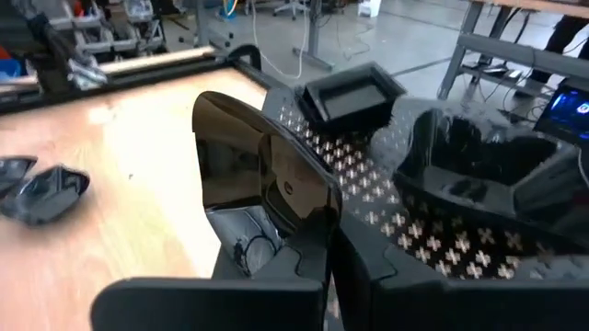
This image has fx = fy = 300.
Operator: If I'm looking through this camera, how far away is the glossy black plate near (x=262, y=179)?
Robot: 126 mm
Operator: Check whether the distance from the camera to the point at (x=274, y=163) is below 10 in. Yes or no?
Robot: yes
